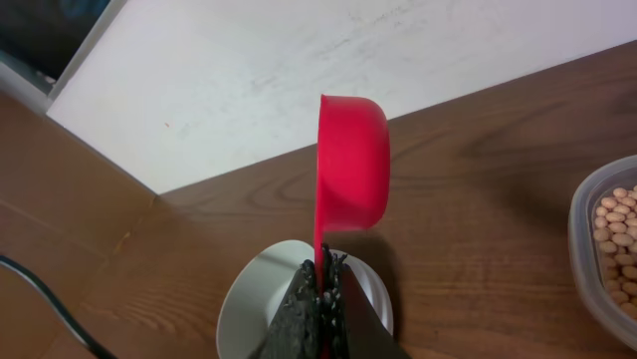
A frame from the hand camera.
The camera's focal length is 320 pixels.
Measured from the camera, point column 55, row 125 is 834 mm away.
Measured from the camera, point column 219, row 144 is 683 mm away.
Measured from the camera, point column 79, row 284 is 811 mm away.
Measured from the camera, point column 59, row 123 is 843 mm away.
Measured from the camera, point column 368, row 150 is 99 mm away.
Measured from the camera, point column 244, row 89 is 544 mm away.
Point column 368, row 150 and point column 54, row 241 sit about 973 mm from each other.
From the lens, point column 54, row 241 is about 792 mm away.
